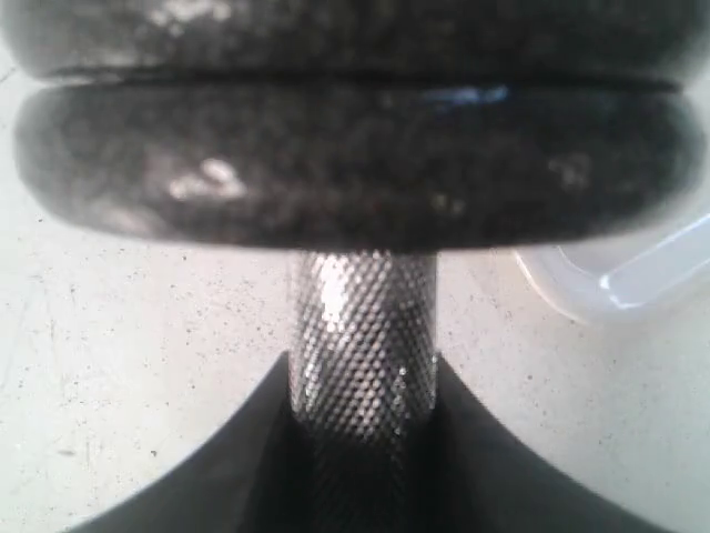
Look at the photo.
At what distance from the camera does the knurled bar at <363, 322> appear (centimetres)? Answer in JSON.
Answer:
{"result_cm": 7.9}
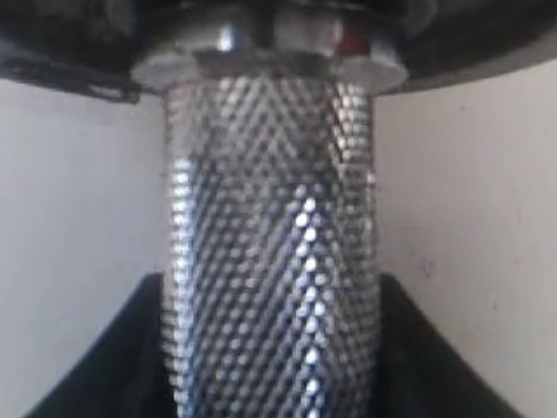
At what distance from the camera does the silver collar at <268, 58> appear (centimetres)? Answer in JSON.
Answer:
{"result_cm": 8.0}
